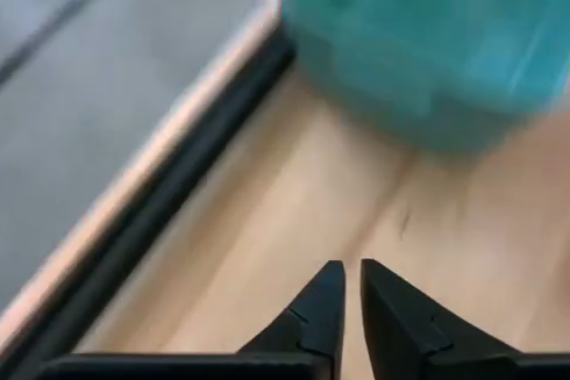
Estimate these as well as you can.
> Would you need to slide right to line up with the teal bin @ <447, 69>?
yes
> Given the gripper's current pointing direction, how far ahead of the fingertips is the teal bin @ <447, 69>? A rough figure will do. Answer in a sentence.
Ignoring sideways offset, the teal bin @ <447, 69> is ahead of the fingertips along the gripper's pointing direction by 5 centimeters.
